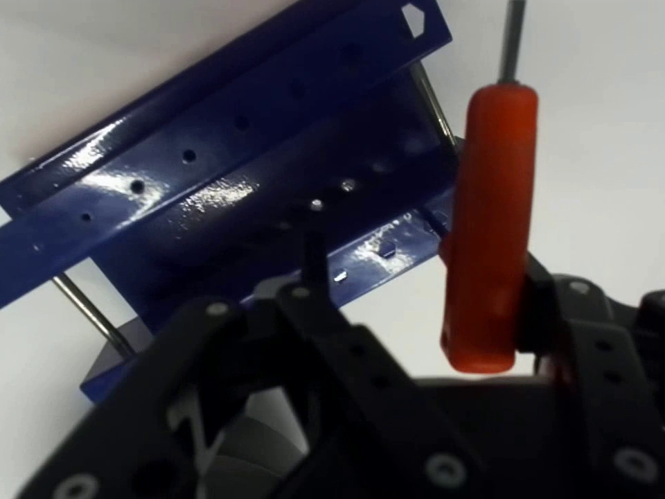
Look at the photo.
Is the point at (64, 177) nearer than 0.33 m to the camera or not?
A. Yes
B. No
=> A
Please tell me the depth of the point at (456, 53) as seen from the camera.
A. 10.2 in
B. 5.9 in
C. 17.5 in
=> A
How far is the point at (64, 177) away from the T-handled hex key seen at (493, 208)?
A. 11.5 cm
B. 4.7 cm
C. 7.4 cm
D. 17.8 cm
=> D
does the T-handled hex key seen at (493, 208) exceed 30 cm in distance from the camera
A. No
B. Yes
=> A
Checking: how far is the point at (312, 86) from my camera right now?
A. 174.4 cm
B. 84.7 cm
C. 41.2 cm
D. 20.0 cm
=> D
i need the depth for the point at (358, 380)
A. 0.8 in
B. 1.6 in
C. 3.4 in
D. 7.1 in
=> C
